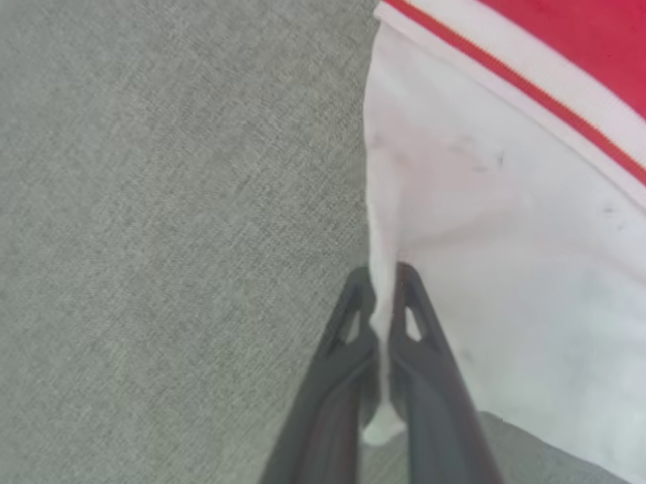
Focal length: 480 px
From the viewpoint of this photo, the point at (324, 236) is 6 inches away.
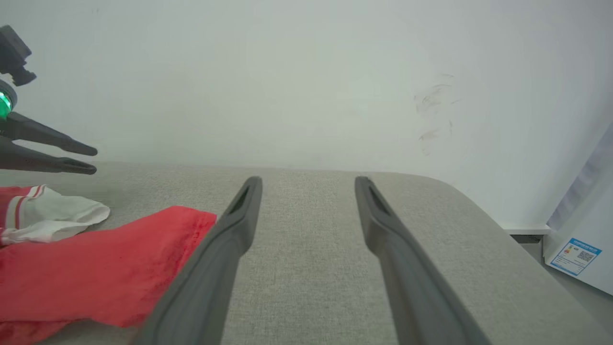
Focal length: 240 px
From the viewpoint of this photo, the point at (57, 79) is 20 inches away.
